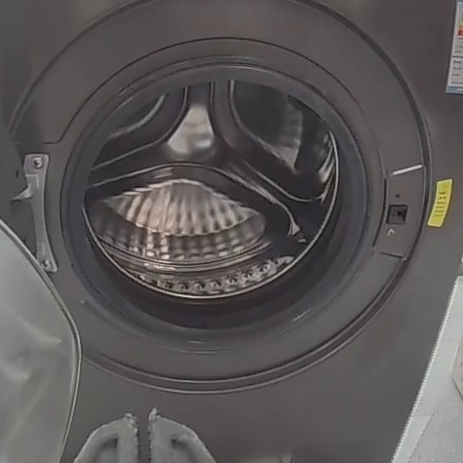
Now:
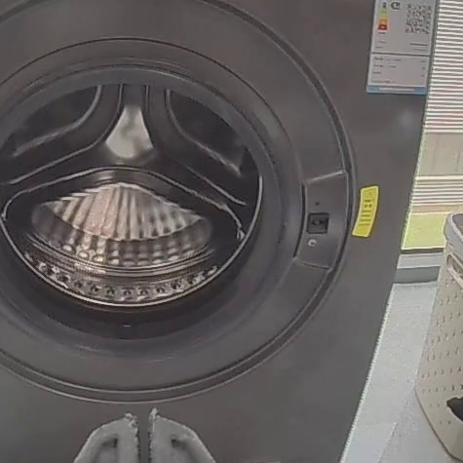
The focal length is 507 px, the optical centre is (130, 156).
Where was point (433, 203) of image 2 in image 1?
hidden
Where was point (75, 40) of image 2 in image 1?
[184, 38]
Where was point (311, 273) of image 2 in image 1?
[387, 262]
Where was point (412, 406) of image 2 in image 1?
[450, 394]
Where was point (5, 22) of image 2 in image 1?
[116, 19]
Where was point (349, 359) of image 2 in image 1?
[414, 344]
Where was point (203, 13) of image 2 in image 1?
[306, 16]
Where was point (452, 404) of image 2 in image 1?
out of view
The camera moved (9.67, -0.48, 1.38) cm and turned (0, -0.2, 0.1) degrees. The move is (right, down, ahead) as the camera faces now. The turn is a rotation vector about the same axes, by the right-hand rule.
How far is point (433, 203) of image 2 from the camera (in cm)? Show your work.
Same point in image 1: hidden, so can't triangulate
Estimated depth ~ 119.0 cm
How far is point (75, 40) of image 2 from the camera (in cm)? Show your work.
Same point in image 1: (184, 38)
Lens distortion: small
With the camera's turn undone = (184, 38) rotated by (0, 0.2, -0.1) degrees = (186, 38)
Disparity in x = 186 - 75 = 111 px
Pixels from centre = 186 - 130 = 56 px
Depth = (focal length * move right - pixels from centre * move ahead) / disparity = (507 * 9.67 - 56 * 1.38) / 111 = (4902.69 - 77.28) / 111 = 4825.41 / 111 = 43.5 cm
